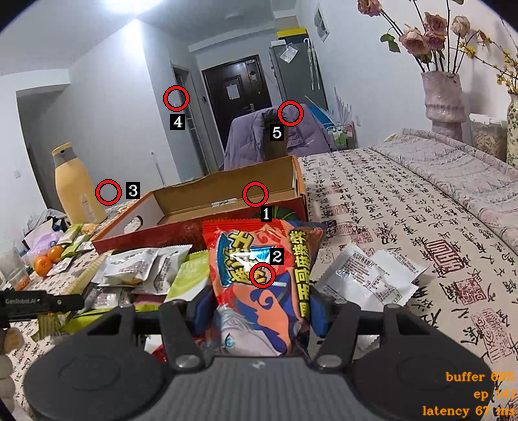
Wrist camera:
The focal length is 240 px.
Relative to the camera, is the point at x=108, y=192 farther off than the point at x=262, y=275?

yes

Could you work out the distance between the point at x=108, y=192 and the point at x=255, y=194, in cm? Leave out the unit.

331.5

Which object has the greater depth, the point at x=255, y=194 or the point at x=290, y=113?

point at x=290, y=113

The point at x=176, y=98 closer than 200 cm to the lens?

no

